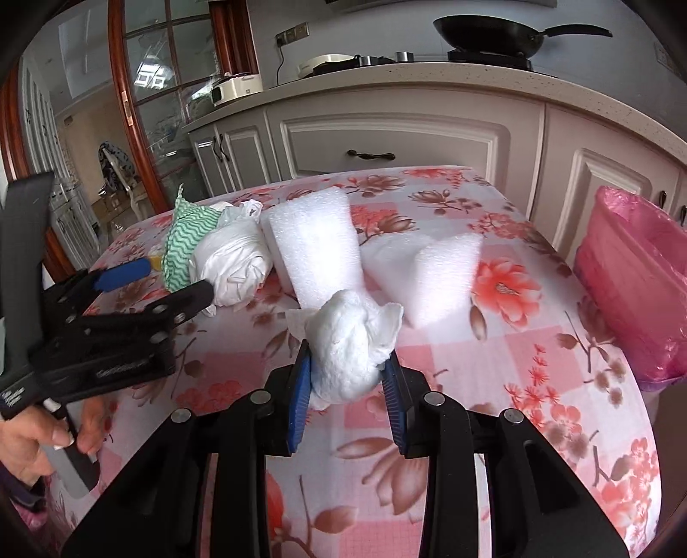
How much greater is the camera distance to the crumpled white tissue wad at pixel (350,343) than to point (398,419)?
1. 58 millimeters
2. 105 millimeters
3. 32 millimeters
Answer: 3
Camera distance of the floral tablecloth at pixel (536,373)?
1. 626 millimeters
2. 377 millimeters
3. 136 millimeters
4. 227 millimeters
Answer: 3
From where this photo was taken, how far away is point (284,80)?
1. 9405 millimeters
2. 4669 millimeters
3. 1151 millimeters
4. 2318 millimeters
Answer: 3
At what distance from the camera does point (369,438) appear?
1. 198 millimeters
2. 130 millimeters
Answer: 2
